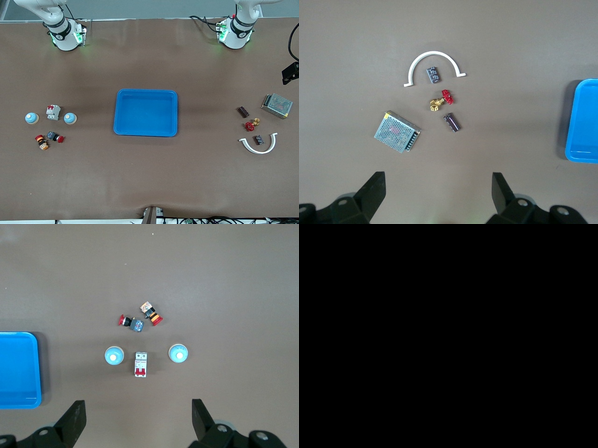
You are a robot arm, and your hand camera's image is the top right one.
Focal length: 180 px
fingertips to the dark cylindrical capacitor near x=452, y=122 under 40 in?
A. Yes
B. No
A
